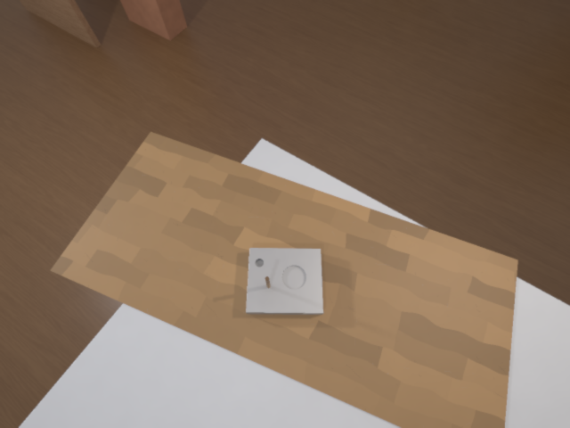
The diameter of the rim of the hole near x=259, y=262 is 11mm.
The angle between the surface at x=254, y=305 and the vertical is 90°.
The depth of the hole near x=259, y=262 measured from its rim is 10mm.
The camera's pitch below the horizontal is 66°.
